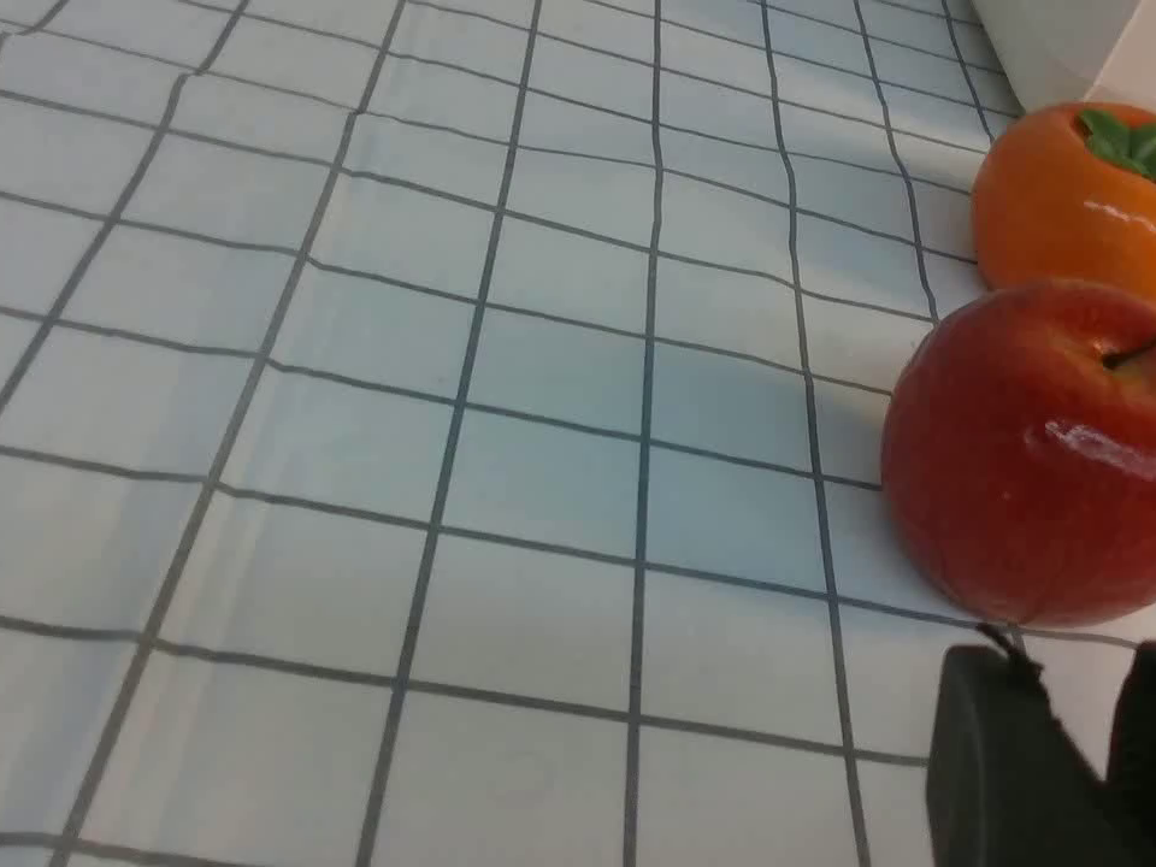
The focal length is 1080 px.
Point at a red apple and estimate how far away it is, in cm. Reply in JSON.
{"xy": [1066, 437], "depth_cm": 21.7}
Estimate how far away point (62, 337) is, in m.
0.25
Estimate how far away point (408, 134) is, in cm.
34.1
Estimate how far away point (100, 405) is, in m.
0.24
